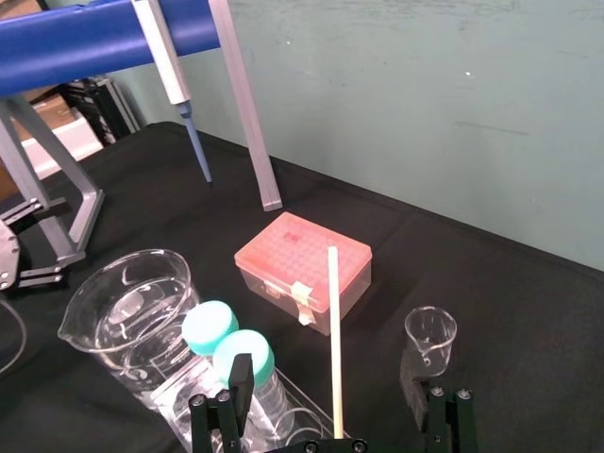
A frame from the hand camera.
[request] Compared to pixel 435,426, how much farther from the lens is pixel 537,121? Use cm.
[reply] 43.9
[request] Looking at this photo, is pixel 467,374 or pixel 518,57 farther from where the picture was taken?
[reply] pixel 518,57
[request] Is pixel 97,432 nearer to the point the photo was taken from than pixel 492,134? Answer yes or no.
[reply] Yes.
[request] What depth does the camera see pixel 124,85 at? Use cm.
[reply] 152.8
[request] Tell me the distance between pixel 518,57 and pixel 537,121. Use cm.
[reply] 10.4
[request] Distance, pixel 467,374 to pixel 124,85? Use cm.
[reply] 167.5
